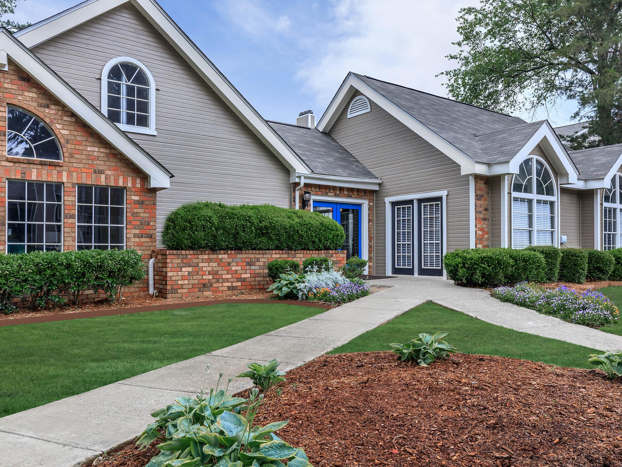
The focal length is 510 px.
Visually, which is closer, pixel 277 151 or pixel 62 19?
pixel 62 19

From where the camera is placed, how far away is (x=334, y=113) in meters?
18.6

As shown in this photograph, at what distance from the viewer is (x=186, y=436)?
243cm

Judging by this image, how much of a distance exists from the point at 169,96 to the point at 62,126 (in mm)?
3264

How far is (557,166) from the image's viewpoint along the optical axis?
15.4 m

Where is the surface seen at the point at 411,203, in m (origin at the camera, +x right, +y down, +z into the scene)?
(3.10, -0.93, 15.61)

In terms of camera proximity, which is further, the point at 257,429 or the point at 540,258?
the point at 540,258

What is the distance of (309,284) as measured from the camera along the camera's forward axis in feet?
33.7

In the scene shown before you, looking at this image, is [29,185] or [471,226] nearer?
[29,185]

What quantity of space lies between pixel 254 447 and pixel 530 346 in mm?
4580

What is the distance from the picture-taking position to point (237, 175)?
13185mm

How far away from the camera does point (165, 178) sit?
10.5 m

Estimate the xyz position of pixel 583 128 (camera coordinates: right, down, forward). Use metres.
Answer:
(14.45, -5.55, 27.11)

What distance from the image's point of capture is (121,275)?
9.51 m

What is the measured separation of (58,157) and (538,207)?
1278cm

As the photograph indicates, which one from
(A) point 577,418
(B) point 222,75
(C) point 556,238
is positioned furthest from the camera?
(C) point 556,238

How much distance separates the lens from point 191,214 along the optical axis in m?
10.9

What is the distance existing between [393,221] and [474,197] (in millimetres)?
3058

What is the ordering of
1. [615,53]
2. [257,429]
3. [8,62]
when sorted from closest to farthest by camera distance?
1. [257,429]
2. [8,62]
3. [615,53]

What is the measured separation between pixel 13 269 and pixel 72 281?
3.25ft

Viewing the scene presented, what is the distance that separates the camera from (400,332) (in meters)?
6.60

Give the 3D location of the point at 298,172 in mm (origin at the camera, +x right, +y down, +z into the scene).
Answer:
(-353, -1666, 13871)

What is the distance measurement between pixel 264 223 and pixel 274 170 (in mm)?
2700
